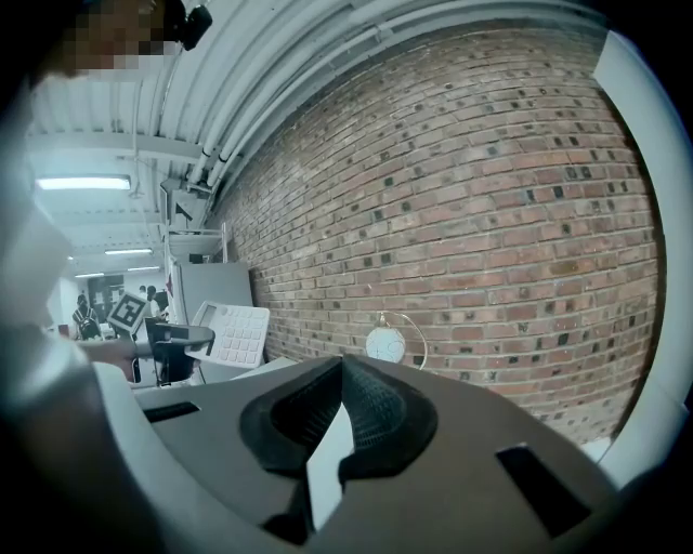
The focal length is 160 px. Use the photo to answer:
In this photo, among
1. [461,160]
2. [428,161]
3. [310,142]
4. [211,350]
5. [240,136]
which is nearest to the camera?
[211,350]

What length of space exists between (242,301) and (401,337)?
113.1cm

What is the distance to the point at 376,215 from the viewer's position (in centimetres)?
62.4

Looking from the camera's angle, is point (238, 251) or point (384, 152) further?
point (238, 251)

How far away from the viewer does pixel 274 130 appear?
1.036 metres

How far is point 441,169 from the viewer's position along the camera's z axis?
18.29 inches

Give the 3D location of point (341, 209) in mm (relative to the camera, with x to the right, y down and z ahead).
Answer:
(-17, -288, 717)

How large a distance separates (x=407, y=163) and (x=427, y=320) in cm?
58.7

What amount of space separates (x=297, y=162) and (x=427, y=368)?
125.9cm

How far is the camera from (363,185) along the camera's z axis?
0.645 m

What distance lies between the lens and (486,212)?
0.402 meters

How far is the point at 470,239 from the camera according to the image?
1.448ft

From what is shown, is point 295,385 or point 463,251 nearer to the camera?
point 295,385

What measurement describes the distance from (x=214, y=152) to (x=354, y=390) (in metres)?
2.072

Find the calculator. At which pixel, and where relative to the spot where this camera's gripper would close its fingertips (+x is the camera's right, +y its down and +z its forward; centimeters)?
(235, 334), offset (-20.5, 6.8, 16.4)

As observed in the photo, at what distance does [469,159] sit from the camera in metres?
0.405

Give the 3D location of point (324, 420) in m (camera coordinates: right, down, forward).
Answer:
(-0.012, 0.085, 0.075)

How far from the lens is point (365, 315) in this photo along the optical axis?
2.248 ft
